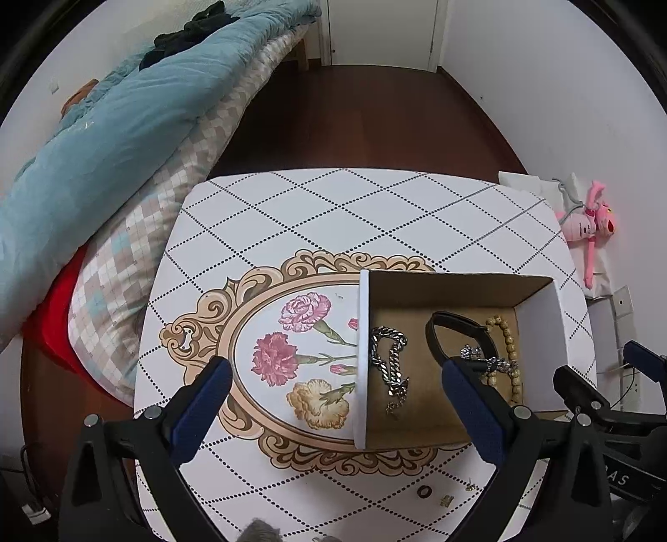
What's the z-distance of the point at <461, 241> from the camera (centimeters)?
25.8 centimeters
Give me the direct distance from the point at <261, 357> to the point at <364, 394>. Measure in centimeters.
11.4 centimeters
Could you tell me how far apart the point at <443, 408> and the point at <220, 267> really are (centimeters)?
25.8 centimeters
what is distance of the point at <443, 408> to the camera
Measure in centimeters.
19.0 centimeters
Please report the distance between the lens and the point at <364, 394>. Measure in centimeters.
13.7 centimeters
Which would the camera see as farther away: the point at <359, 123> or the point at <261, 357>?
The point at <359, 123>
